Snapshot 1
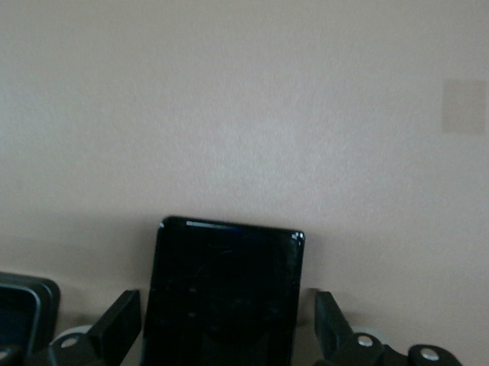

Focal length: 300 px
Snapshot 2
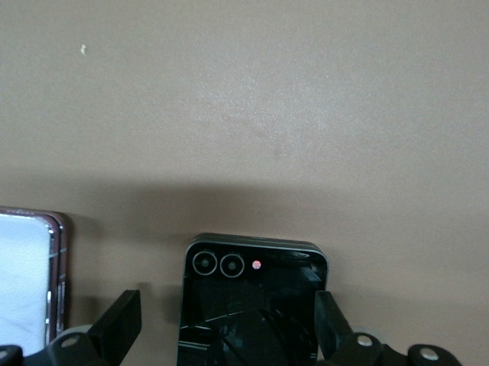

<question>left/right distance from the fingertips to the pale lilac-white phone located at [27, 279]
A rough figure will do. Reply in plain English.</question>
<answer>The off-center distance of the pale lilac-white phone located at [27, 279] from the gripper centerline is 93 mm left.</answer>
